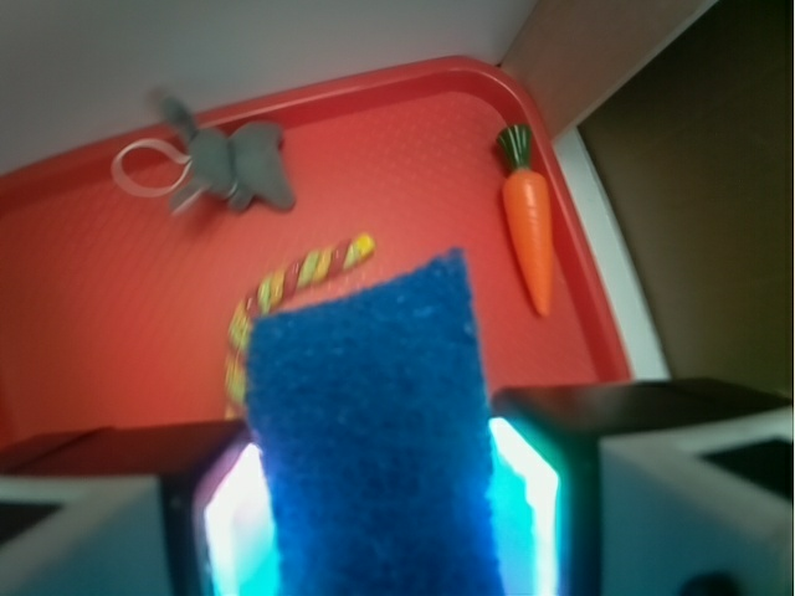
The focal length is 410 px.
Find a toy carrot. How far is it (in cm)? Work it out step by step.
Position in the image: (526, 195)
Opposite edges: (514, 126), (543, 316)
Size in pixels = sqrt((543 - 514)^2 + (316 - 126)^2) = 192 px
True size ≈ 12.8 cm
Distance from the camera = focal length * true size / size in pixels = 410 * 12.8 / 192 = 27.3 cm
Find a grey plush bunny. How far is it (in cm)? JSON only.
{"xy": [239, 168], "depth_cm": 24.3}
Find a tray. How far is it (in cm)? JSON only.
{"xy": [119, 291], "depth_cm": 25.3}
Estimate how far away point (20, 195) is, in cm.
24.9
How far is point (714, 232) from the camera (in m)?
0.23
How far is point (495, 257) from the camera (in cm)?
28.0
